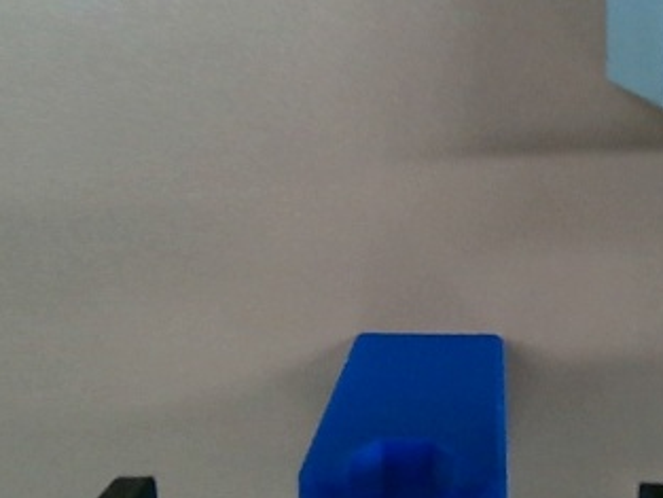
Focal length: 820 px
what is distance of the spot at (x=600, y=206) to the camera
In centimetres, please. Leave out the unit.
22.9
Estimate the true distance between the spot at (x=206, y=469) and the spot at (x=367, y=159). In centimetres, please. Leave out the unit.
11.4
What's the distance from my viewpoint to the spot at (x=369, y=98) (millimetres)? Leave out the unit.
233
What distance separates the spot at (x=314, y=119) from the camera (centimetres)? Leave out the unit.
23.7
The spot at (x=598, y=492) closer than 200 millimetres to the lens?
no
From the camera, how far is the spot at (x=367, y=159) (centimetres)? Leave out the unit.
23.8
